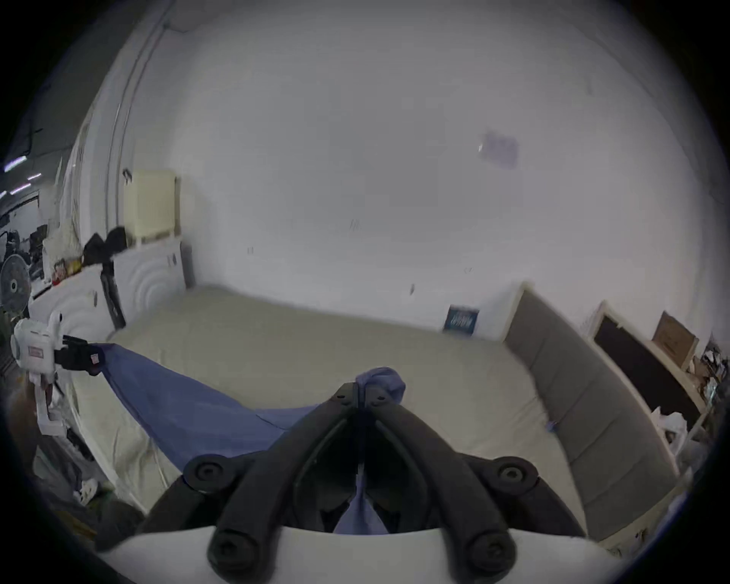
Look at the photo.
I need the actual distance from point (x=501, y=365) to point (x=221, y=347), not the on-screen one. In mm, please.
They're about 1213 mm apart.
I need the actual distance from point (x=517, y=399) to point (x=478, y=265), not the on-screen one. In mm, please.
They're about 664 mm apart.
I need the actual distance from point (x=397, y=127) to point (x=239, y=329), not the on-screen one. In mm, please.
They're about 1213 mm apart.
